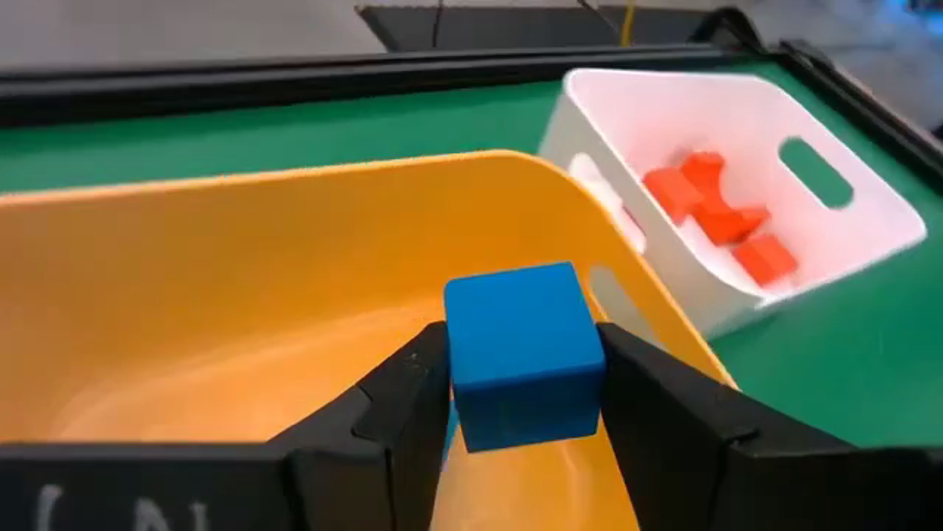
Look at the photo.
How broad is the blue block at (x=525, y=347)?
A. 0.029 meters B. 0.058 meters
A.
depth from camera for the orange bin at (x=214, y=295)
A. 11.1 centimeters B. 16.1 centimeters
B.
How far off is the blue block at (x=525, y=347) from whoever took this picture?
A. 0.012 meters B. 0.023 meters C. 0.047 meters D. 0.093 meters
D.
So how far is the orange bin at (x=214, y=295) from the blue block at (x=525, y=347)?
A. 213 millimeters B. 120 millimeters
B.
